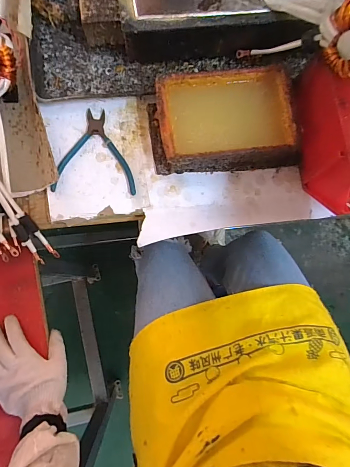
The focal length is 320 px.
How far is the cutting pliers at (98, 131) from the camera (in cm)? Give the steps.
Opposite edges: (87, 109), (134, 195)
Actual size parallel to the image plane: about 15.5 cm
Size in pixels = sqrt((134 - 87)^2 + (195 - 109)^2) = 98 px
Distance = focal length * actual size / size in pixels = 320 * 15.5 / 98 = 50.6 cm
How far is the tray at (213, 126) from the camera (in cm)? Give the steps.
Opposite edges: (149, 119), (295, 120)
Actual size parallel to the image plane: about 22.3 cm
Size in pixels = sqrt((295 - 149)^2 + (120 - 119)^2) = 146 px
Distance = focal length * actual size / size in pixels = 320 * 22.3 / 146 = 48.9 cm
